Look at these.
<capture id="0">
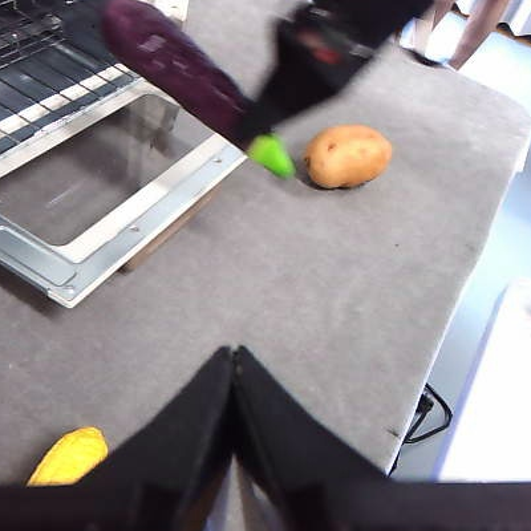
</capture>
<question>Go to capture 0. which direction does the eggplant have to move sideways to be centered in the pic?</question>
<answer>right</answer>
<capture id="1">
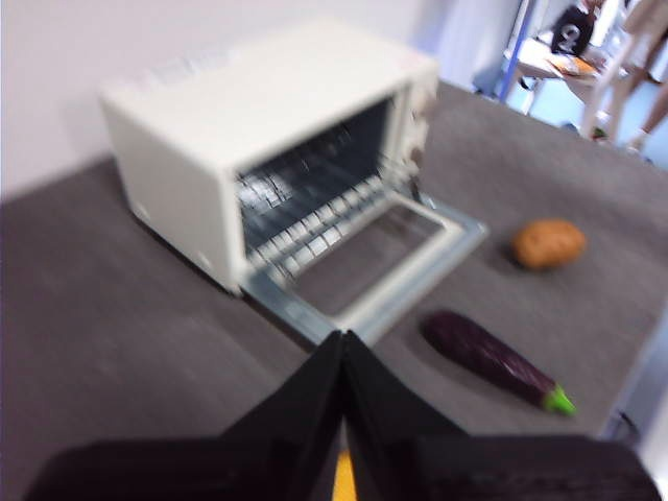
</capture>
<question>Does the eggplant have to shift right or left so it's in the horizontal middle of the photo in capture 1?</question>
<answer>left</answer>
